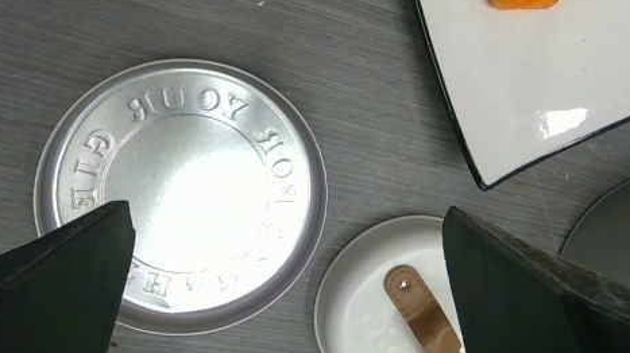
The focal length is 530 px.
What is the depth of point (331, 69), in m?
0.268
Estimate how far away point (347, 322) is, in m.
0.271
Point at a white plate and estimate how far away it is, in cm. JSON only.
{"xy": [534, 81], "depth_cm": 27.8}
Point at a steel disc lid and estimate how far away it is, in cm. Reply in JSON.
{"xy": [215, 159], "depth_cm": 26.4}
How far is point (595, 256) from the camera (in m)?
0.297
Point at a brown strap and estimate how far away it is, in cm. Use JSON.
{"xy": [416, 301], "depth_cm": 27.1}
